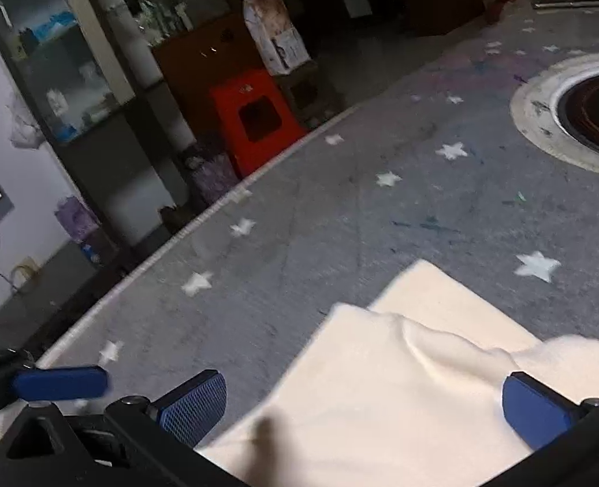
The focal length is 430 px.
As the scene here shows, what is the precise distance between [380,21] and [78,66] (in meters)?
3.734

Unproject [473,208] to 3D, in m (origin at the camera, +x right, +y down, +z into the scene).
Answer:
(0.109, -0.023, 0.255)

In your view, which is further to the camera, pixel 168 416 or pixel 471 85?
pixel 471 85

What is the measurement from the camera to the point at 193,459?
0.067 metres

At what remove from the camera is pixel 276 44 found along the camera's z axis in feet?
6.456

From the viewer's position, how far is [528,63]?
419 mm

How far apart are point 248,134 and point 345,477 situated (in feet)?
6.265

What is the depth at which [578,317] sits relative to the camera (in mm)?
163

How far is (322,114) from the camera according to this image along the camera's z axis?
2257mm

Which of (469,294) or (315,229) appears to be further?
(315,229)

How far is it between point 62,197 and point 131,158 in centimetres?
36.9

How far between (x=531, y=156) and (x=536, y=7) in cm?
60.0

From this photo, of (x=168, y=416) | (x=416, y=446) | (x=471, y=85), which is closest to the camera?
(x=168, y=416)

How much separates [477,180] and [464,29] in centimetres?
355.2

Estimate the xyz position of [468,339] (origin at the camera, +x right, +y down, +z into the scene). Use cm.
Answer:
(7.4, 4.2, 17.6)

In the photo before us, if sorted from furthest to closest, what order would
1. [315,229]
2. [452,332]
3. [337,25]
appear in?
[337,25], [315,229], [452,332]

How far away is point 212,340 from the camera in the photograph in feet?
0.848

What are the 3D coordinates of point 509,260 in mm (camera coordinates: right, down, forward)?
(111, 8, 209)

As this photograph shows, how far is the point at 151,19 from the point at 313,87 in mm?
924

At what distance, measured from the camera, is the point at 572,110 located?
310 mm

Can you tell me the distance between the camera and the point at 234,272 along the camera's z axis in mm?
307

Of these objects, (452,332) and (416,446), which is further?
(452,332)

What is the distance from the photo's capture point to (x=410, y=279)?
0.217m
